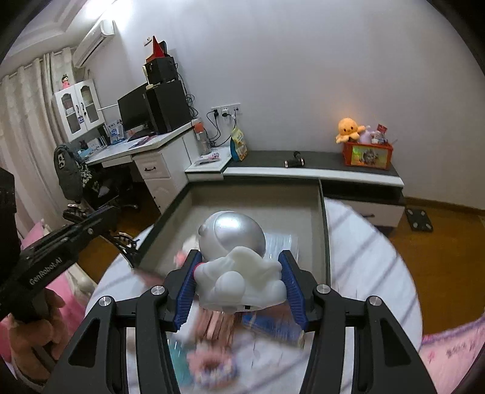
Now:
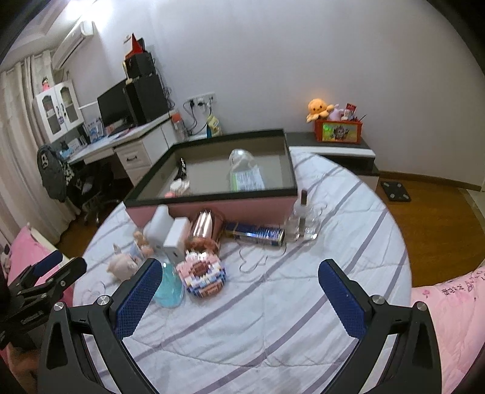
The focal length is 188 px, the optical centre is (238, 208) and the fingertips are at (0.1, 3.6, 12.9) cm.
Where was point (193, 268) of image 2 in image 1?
[204, 364]
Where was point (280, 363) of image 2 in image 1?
out of view
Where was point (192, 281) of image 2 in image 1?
[202, 377]
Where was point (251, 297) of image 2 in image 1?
out of view
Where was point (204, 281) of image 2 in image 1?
[214, 378]
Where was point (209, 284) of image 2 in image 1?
[219, 382]
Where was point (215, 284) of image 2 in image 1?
[224, 383]
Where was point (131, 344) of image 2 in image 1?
out of view
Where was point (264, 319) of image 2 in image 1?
out of view
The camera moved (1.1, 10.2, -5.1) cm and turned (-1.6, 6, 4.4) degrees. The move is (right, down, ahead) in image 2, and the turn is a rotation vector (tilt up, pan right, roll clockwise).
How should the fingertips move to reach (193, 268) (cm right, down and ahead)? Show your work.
In image 1: (204, 364)
Lens distortion: too large to triangulate
Estimated depth ≈ 20.3 cm
Right of the camera ≈ -5.2 cm
Down from the camera ≈ 6.9 cm
Offset = (right, down, depth) - fingertips = (-5.2, 6.9, 20.3) - (0.1, 3.6, 12.9) = (-5.3, 3.3, 7.4) cm
Between the fingers? no
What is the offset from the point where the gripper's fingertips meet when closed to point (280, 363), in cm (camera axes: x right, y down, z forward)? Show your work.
In image 1: out of view, so can't triangulate
Estimated depth ≈ 12.3 cm
Right of the camera ≈ 3.8 cm
Down from the camera ≈ 14.2 cm
Offset = (right, down, depth) - fingertips = (3.8, 14.2, 12.3) - (0.1, 3.6, 12.9) = (3.7, 10.6, -0.6) cm
Between the fingers? no
